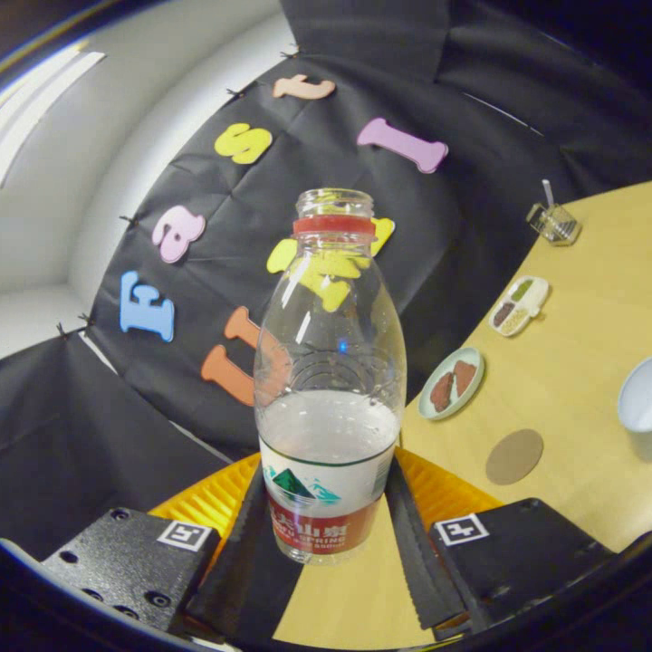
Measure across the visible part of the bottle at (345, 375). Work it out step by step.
True span: about 5.2 cm
Edges: (254, 375), (406, 375)
Span in the image = 406 - 254 = 152 px
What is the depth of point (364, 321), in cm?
9.1
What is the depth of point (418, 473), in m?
0.107
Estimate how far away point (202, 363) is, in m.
0.998
